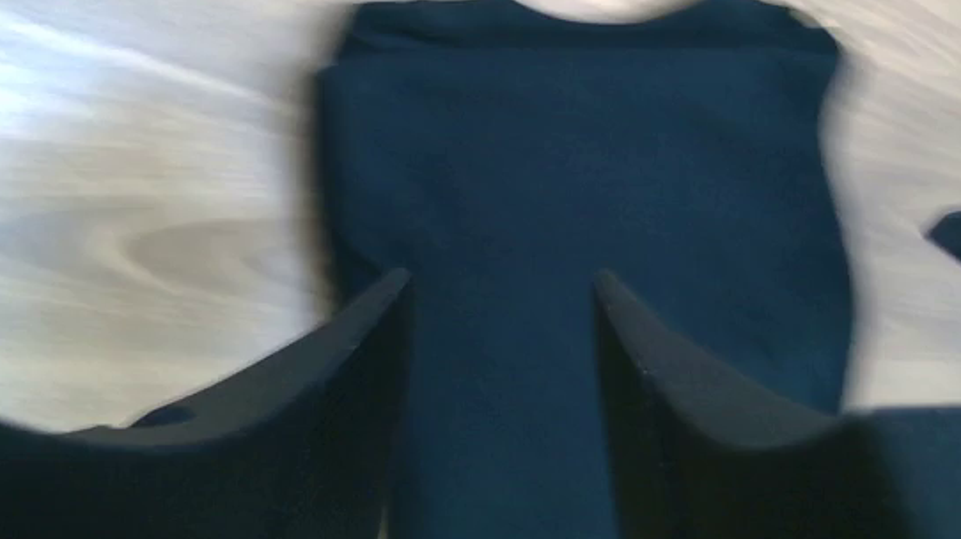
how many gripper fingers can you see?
two
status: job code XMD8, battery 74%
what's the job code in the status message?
XMD8
Is the black t-shirt at column 594, row 146 left or right of the robot hand?
Going by the photo, right.
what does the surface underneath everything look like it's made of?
it looks like pale wood or a wood-effect laminate, with visible grain.
Guess how far the black t-shirt at column 594, row 146 is from the lens.
That's 295 millimetres.
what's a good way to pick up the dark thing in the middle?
pinch a fold or edge of the fabric gently and lift it slowly so it doesn't bunch up.
